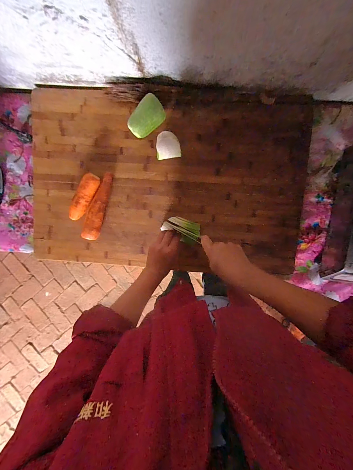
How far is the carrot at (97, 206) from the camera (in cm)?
55.7
